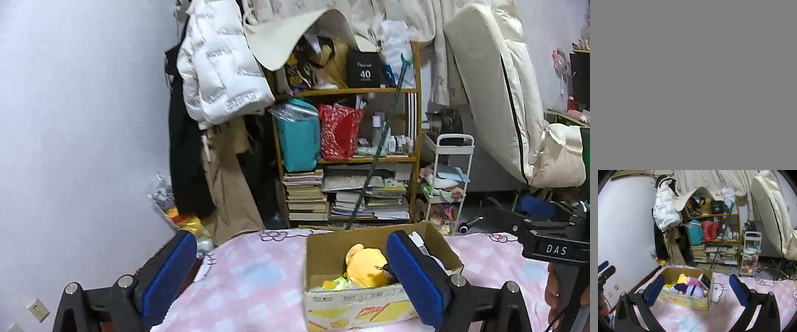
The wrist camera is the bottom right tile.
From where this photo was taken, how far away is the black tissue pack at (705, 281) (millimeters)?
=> 285 millimeters
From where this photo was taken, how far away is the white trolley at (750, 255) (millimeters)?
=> 673 millimeters
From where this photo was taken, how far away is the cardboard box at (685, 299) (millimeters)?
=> 227 millimeters
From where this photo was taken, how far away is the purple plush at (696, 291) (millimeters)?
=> 223 millimeters
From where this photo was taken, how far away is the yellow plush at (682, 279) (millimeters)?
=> 334 millimeters
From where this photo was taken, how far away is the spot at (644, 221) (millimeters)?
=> 948 millimeters
